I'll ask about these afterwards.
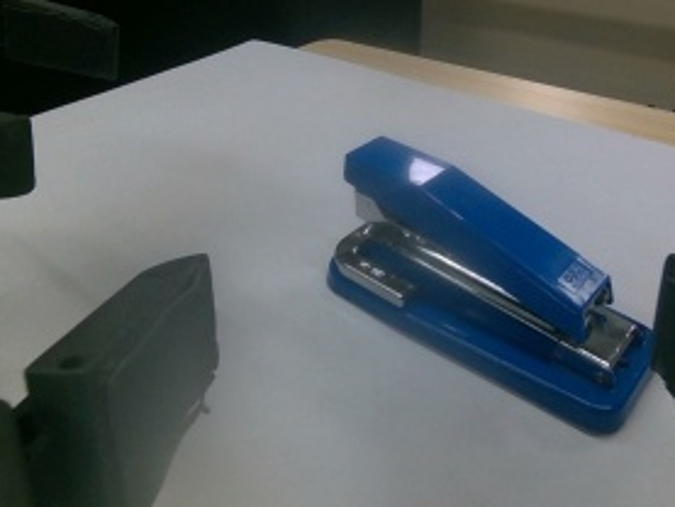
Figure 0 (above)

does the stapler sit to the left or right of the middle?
right
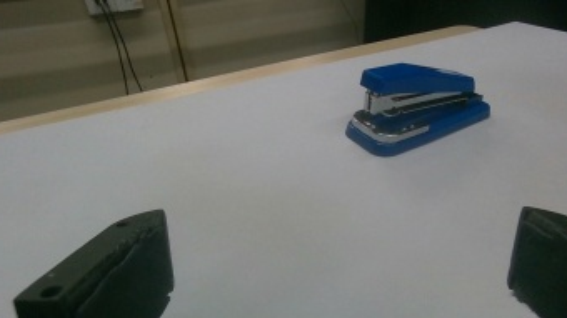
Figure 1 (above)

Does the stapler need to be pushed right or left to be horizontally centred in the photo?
left
